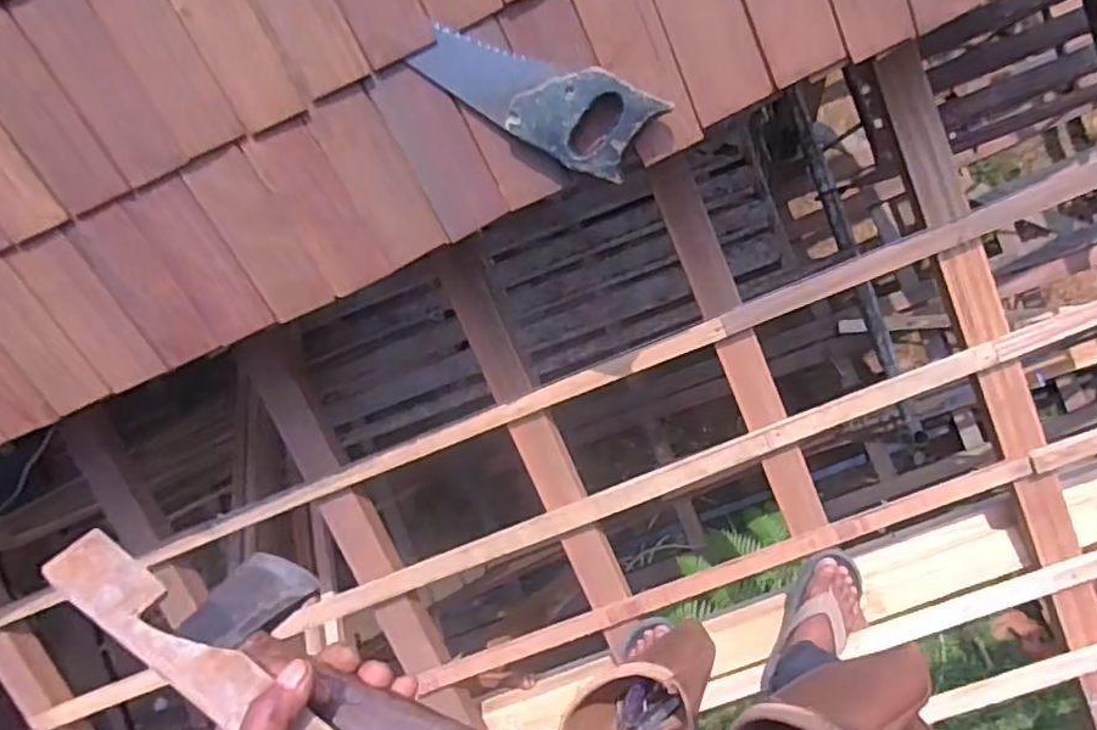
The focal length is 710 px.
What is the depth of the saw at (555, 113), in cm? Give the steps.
Edges: (407, 61), (623, 173)
True span: about 26.9 cm
Span in the image = sqrt((623 - 407)^2 + (173 - 61)^2) = 243 px
Distance from the camera = focal length * true span / span in the image = 710 * 26.9 / 243 = 78.6 cm
